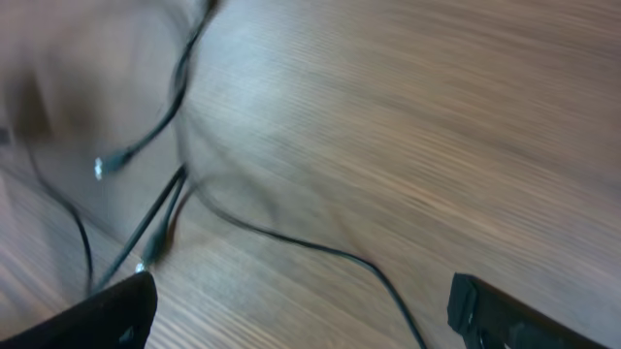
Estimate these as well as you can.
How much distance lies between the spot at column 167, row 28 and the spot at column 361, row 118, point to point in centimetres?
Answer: 17.2cm
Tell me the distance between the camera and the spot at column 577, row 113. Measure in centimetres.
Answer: 16.5cm
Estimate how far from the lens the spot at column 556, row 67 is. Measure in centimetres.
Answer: 16.7cm
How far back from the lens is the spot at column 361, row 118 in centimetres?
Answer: 20.1cm
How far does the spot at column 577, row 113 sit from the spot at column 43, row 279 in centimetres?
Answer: 44.9cm
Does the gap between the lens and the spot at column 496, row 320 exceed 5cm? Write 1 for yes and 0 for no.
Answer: 1
